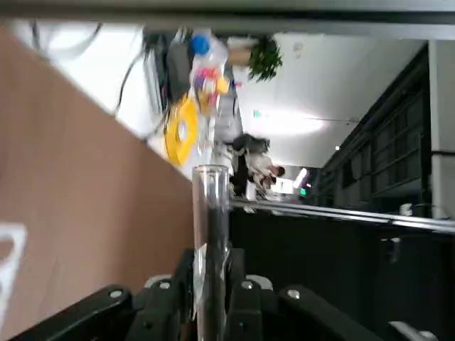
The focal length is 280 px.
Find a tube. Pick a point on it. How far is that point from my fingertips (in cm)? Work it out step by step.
Where the fingertips would meet: pixel (214, 263), depth ≈ 15.6 cm
Tube: pixel (210, 193), depth ≈ 13.4 cm
Ahead = object depth − fingertip depth = 13.4 − 15.6 = -2.2 cm
Right of the fingertips ≈ 0.0 cm
Down from the fingertips ≈ -4.1 cm
Total distance = √(ahead² + right² + down²) = √((-2.2)² + 0.0² + (-4.1)²) = 4.7 cm
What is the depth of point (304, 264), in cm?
125.6
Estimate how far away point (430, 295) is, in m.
1.143
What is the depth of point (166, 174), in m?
0.797
